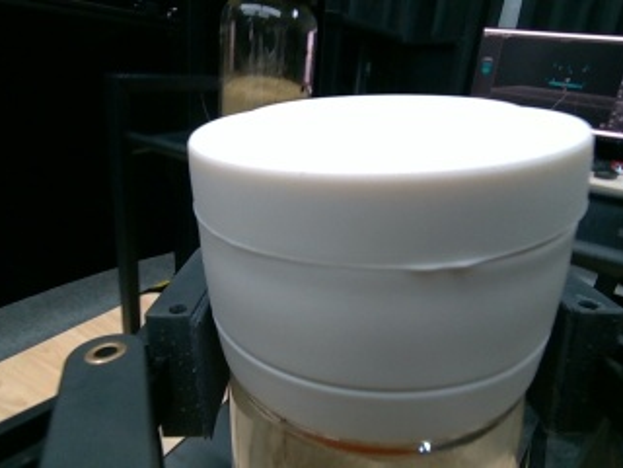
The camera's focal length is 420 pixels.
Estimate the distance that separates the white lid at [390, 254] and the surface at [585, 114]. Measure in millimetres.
1963 millimetres
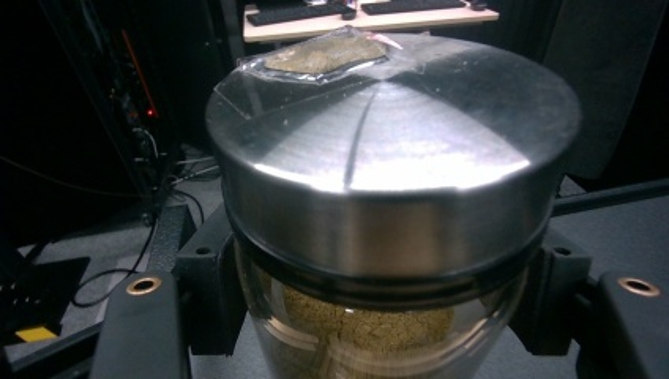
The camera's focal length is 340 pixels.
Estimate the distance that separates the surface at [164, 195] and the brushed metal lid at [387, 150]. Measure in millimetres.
1866 millimetres
